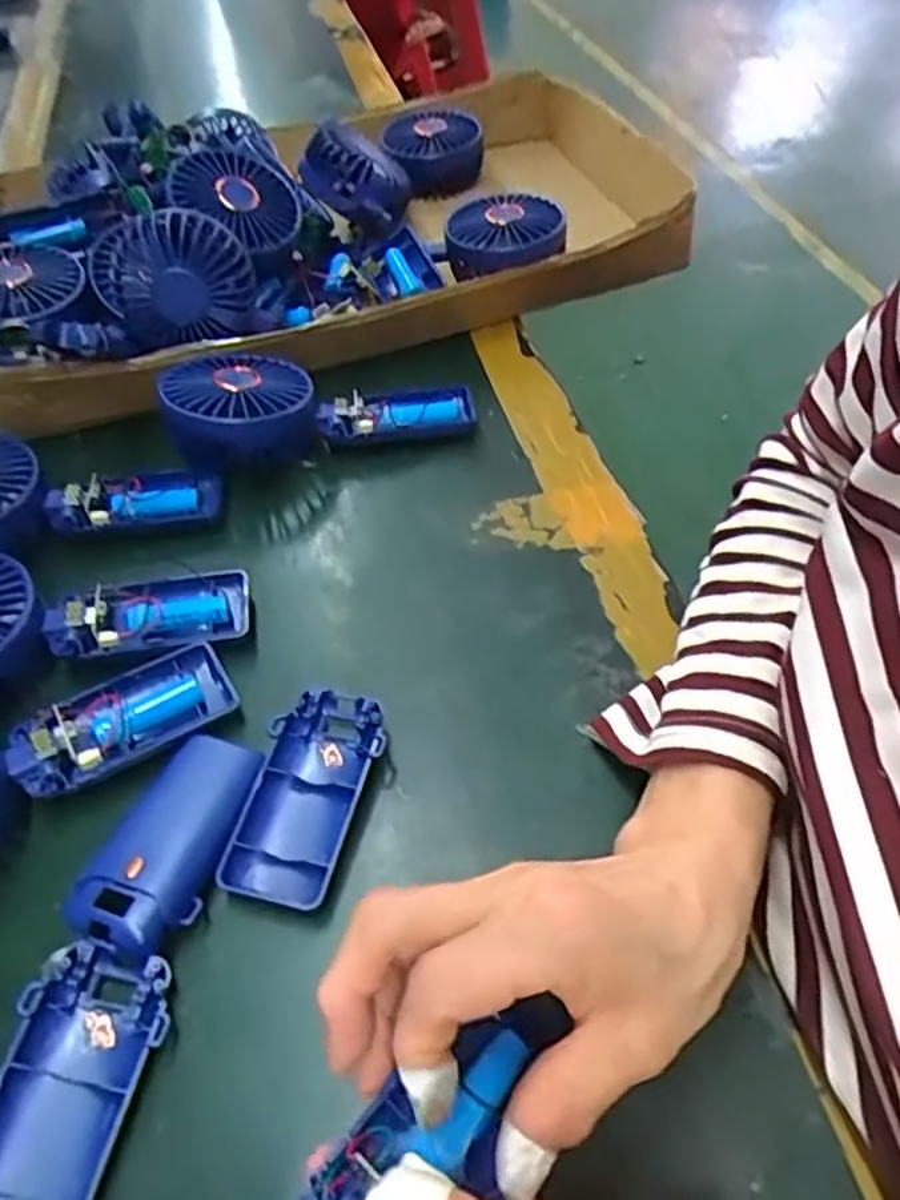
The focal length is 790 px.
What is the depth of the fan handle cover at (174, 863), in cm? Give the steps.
Edges: (248, 748), (100, 945)
True size: about 10.0 cm
Apparent size = sqrt((248 - 100)^2 + (945 - 748)^2) = 246 px
Depth = focal length * true size / apparent size = 790 * 10.0 / 246 = 32.1 cm
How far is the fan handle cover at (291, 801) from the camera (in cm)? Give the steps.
Edges: (345, 696), (264, 903)
True size: about 9.4 cm
Apparent size = sqrt((345 - 264)^2 + (903 - 696)^2) = 222 px
Depth = focal length * true size / apparent size = 790 * 9.4 / 222 = 33.5 cm
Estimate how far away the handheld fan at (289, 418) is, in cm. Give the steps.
Edges: (169, 428), (467, 388)
True size: about 18.5 cm
Apparent size = sqrt((467 - 169)^2 + (428 - 388)^2) = 301 px
Depth = focal length * true size / apparent size = 790 * 18.5 / 301 = 48.6 cm
